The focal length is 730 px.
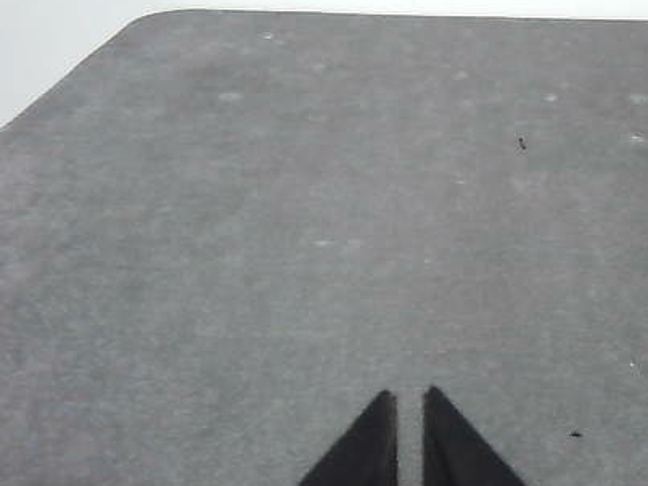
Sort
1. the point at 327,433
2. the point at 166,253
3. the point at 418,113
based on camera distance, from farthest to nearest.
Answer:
the point at 418,113 > the point at 166,253 > the point at 327,433

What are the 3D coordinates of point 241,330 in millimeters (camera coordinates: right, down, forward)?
(-36, 39, 328)

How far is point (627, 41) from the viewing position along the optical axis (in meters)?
0.63

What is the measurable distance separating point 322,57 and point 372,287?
327 mm

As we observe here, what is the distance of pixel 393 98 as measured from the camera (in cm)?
54.1

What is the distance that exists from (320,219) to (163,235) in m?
0.08

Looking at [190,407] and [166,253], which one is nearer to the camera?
[190,407]

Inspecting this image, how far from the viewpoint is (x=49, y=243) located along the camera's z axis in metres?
0.40

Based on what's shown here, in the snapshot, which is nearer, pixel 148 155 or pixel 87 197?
pixel 87 197

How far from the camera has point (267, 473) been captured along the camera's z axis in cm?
26.2

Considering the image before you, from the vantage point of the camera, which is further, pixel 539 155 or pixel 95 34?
pixel 95 34

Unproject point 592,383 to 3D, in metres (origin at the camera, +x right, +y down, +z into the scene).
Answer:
(0.108, 0.057, 0.285)

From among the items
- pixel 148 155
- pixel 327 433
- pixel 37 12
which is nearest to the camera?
pixel 327 433

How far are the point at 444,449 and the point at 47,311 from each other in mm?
287

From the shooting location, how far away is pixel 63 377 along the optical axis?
12.24 inches

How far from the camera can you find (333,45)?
645mm

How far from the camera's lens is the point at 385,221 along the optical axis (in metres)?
0.40

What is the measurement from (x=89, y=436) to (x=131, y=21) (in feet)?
1.71

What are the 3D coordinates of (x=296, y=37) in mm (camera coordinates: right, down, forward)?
(-24, -185, 665)

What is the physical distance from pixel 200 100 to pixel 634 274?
0.34 meters

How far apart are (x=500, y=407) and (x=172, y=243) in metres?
0.19

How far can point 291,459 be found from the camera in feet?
0.87

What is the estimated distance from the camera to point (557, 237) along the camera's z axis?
0.38 m
